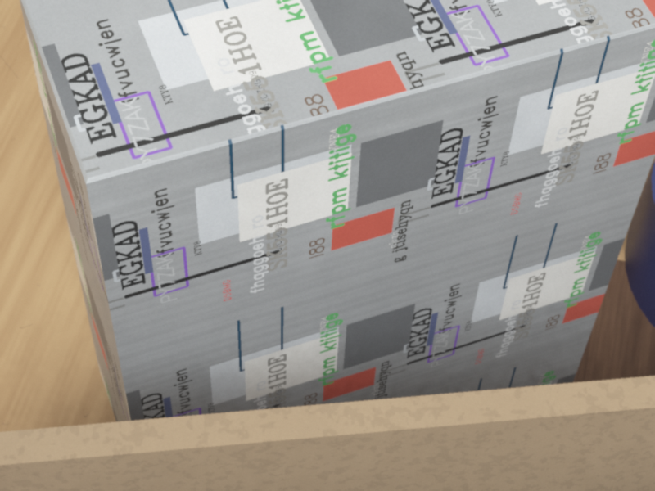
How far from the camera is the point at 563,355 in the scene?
0.49 m

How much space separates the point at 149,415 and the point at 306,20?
0.14m

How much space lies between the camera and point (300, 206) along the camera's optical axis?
13.87 inches

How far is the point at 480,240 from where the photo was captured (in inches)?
15.74

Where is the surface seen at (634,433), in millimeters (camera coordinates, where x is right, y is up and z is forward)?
(72, -44, 325)

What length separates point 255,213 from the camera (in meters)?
0.35

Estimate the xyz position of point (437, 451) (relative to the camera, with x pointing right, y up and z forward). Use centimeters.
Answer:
(2.6, -4.8, 32.1)

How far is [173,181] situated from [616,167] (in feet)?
0.45

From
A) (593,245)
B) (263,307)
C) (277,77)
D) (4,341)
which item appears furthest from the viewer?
(4,341)

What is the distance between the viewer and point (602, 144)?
382mm

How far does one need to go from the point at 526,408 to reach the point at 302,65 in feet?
0.32

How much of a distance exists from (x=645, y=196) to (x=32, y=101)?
256 mm

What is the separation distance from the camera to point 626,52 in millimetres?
351

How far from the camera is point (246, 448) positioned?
1.014 ft

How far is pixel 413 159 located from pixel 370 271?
48 millimetres

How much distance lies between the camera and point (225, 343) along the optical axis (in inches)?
15.48

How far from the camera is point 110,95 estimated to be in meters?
0.33

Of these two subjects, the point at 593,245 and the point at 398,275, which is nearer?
the point at 398,275

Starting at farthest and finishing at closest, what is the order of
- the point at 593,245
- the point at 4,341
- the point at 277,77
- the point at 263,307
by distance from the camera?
the point at 4,341
the point at 593,245
the point at 263,307
the point at 277,77

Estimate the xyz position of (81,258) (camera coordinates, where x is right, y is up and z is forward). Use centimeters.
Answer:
(-7.4, -0.4, 41.4)

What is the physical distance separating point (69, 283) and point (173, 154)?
226 mm

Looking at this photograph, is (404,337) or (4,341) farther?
(4,341)
